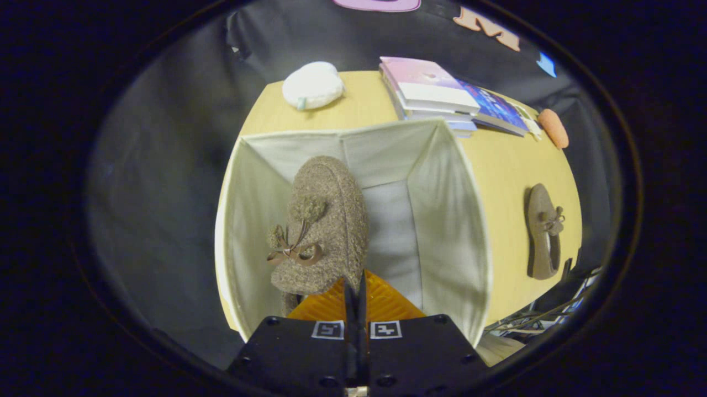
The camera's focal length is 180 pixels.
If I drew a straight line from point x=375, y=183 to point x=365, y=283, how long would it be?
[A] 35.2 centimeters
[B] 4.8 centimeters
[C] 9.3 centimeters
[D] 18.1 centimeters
[D]
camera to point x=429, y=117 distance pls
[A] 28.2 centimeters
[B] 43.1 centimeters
[A]
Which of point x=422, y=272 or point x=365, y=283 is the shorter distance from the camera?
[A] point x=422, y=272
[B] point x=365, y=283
[B]
